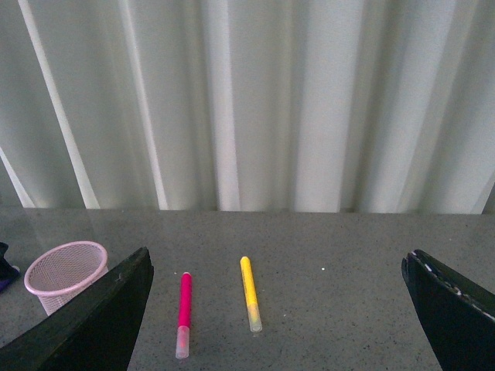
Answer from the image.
Question: In the left-right direction, how far is the pink pen from the fingers (millimetres)? Reply in plain English.
Answer: The arm's lateral step to align the jaws with the pink pen is 101mm left.

Question: Would the pink pen remain out ahead of the end effector after it moves 100mm forward? Answer yes or no.
Answer: Yes.

